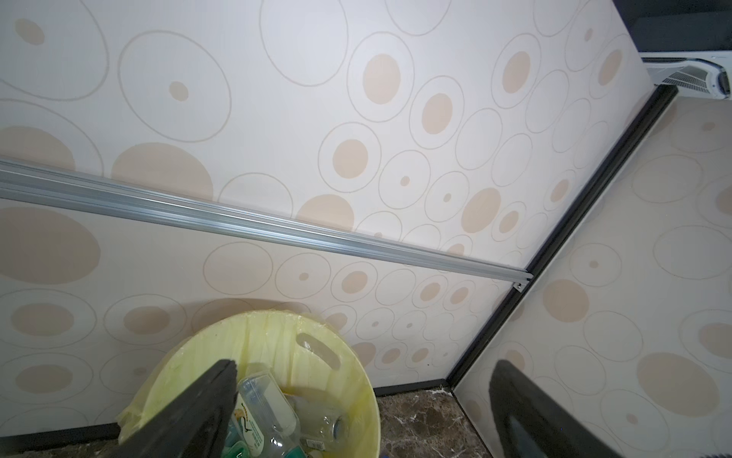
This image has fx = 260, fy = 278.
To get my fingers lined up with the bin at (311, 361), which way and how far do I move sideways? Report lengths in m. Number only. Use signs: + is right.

-0.085

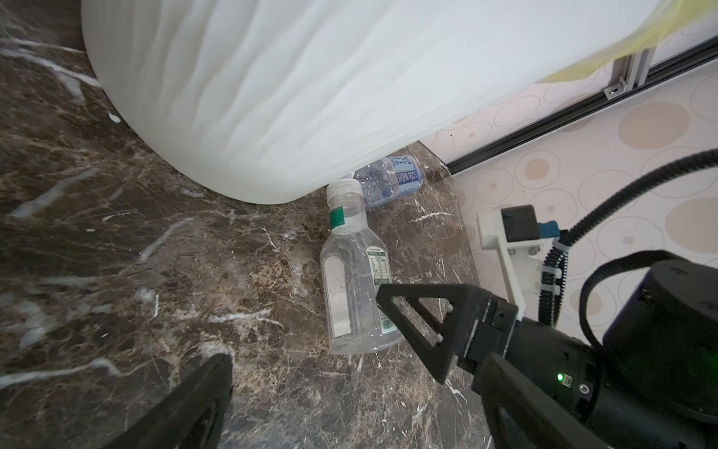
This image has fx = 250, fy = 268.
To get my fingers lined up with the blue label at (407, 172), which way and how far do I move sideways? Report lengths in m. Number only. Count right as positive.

0.081

